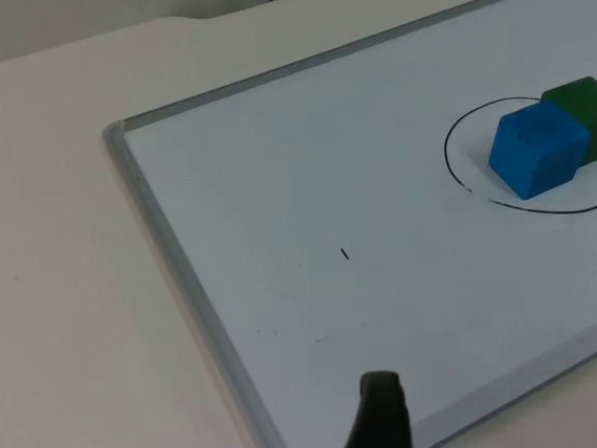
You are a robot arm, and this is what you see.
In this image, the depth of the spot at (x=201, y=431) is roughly 15.7 inches.
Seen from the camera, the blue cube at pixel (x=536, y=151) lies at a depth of 18.8 inches.
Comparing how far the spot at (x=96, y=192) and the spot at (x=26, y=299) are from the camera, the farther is the spot at (x=96, y=192).
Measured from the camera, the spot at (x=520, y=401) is 15.8 inches away.
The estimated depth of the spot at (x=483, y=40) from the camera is 26.3 inches.
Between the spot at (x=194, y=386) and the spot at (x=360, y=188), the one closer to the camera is the spot at (x=194, y=386).
